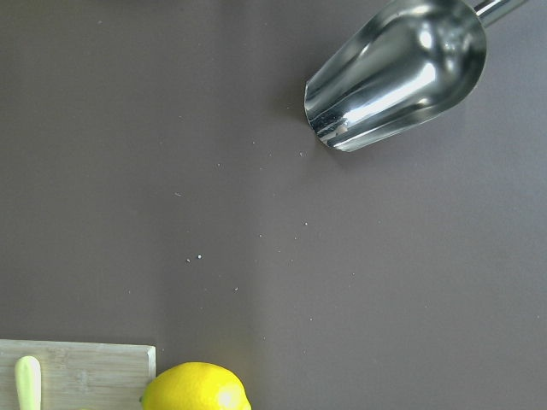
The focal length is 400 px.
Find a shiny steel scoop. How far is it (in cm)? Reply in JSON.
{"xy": [413, 63], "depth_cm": 31.8}
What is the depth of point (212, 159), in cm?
36.0
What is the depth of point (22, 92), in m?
0.371
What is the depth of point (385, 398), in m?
0.355
